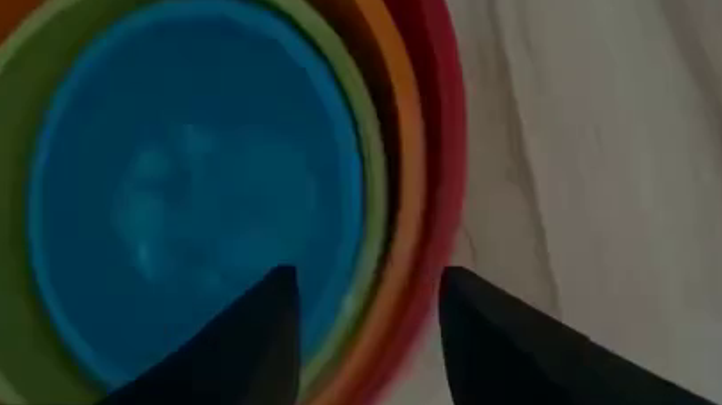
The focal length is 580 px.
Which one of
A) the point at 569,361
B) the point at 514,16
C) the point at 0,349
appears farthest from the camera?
the point at 514,16

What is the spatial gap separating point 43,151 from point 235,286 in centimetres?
10.1

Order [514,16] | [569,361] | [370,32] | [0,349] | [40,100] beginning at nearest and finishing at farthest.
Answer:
[569,361]
[370,32]
[0,349]
[40,100]
[514,16]

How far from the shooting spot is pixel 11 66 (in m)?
0.227

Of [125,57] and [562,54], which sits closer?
[125,57]

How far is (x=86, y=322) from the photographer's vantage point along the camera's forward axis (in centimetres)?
22.2

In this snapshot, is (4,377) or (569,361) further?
(4,377)

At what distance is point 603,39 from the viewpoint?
0.261m

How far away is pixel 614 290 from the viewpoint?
247mm

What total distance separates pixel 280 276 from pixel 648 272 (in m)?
0.196

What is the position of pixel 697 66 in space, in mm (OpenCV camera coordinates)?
(140, -57, 252)

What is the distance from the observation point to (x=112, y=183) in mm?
239

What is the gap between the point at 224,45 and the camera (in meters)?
0.219

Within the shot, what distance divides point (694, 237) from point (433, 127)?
0.136 m

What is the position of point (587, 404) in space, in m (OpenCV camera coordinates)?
(0.023, 0.021, 0.061)

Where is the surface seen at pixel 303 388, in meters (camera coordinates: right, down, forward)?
(-0.018, 0.057, 0.177)

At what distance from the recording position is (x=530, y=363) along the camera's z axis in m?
0.070

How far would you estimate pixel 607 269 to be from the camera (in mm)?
249

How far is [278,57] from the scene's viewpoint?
0.209 metres

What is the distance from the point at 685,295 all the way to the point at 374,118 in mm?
150

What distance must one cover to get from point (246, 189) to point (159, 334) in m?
0.068

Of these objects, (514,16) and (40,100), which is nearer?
(40,100)

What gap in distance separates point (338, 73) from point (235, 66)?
0.163 feet
